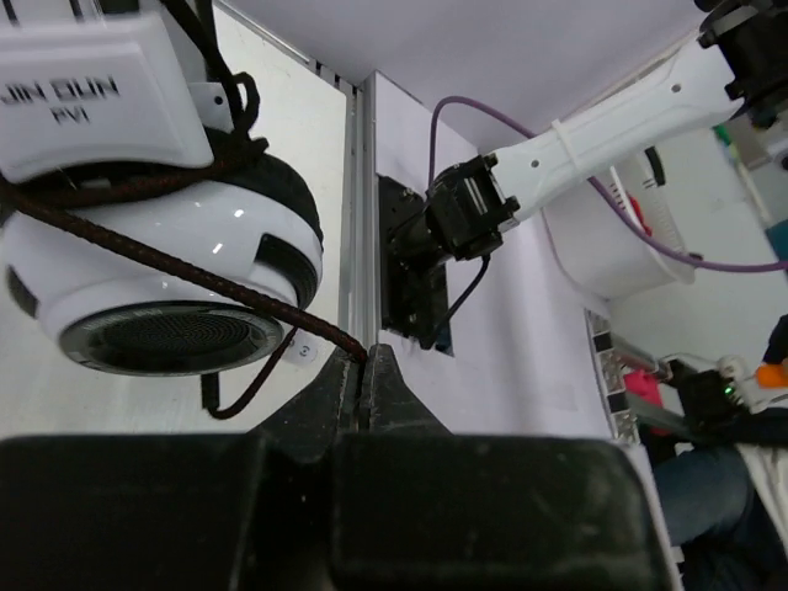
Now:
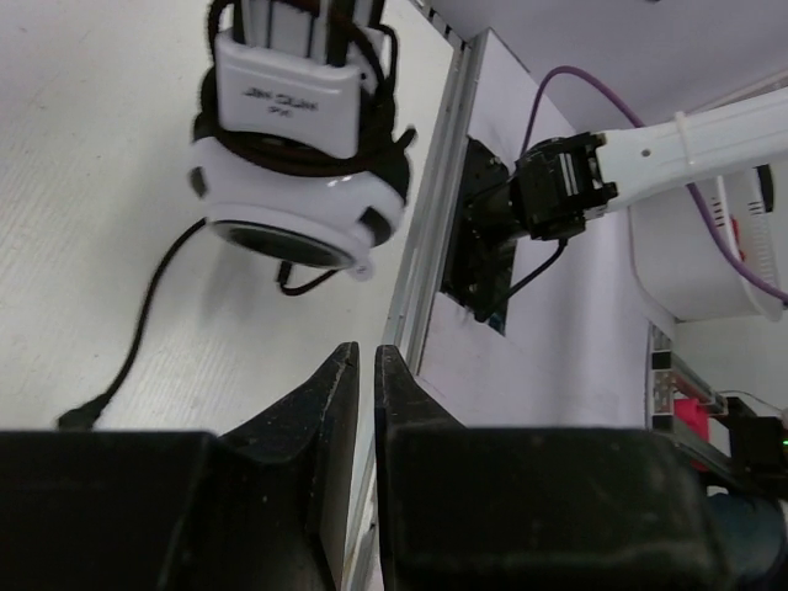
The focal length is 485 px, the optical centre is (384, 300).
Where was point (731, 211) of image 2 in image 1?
[629, 193]
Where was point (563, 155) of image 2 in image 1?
[467, 179]
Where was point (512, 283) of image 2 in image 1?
[449, 305]
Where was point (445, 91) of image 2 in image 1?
[346, 137]
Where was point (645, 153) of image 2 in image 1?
[534, 163]
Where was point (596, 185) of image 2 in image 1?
[502, 200]
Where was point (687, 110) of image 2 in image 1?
[566, 114]
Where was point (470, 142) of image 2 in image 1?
[381, 179]
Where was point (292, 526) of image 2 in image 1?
on the gripper
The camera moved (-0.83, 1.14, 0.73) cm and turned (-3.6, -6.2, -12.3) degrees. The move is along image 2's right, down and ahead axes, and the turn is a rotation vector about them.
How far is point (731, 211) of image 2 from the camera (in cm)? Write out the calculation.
Match in image 1: (629, 193)
Lens distortion: small
With the camera's turn undone = (629, 193) rotated by (3.6, 6.2, 12.3) degrees = (725, 218)
Shift in y = 218 - 211 = 7 px, too small to triangulate
Depth by eye ~ 91.3 cm
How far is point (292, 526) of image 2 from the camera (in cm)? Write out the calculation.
Match in image 1: it moves with the camera, so can't triangulate
Depth by eye ~ 6.5 cm
